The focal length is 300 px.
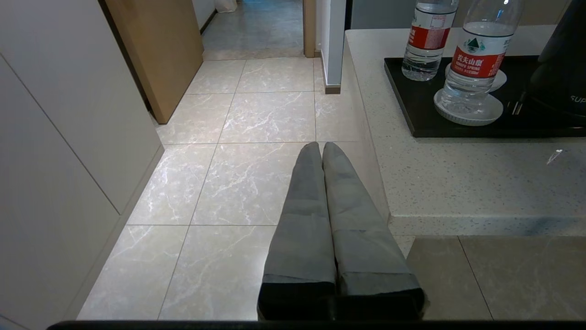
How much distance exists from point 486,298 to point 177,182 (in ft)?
4.897

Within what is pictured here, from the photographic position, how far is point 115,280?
119.4 centimetres

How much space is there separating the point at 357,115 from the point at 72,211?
1.095 m

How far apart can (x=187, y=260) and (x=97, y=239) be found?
14.58 inches

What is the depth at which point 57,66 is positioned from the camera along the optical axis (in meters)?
1.033

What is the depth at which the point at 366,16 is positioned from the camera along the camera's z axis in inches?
69.36

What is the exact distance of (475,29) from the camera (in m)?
0.404

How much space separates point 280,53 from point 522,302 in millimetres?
2645

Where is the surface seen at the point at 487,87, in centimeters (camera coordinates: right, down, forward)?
(29.1, -12.1, 45.0)

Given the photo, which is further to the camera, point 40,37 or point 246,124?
point 246,124

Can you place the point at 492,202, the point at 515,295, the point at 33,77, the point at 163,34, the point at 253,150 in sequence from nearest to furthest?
the point at 492,202 → the point at 33,77 → the point at 515,295 → the point at 253,150 → the point at 163,34

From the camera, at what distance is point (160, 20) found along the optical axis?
6.589ft

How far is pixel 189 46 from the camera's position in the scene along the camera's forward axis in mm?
2551

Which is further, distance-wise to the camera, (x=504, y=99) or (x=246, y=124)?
(x=246, y=124)

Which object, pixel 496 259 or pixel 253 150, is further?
pixel 253 150

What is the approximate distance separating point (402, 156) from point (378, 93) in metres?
0.174

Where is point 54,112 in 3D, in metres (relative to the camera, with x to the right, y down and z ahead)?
(-0.821, -0.189, 1.015)

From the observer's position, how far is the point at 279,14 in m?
3.972

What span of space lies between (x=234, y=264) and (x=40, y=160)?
77.0cm

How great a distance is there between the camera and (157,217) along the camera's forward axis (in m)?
1.437

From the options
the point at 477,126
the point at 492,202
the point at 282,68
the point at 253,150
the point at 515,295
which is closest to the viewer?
the point at 492,202

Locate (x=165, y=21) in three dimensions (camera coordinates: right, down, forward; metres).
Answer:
(-0.905, -1.025, 2.090)

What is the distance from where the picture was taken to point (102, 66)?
4.170 feet
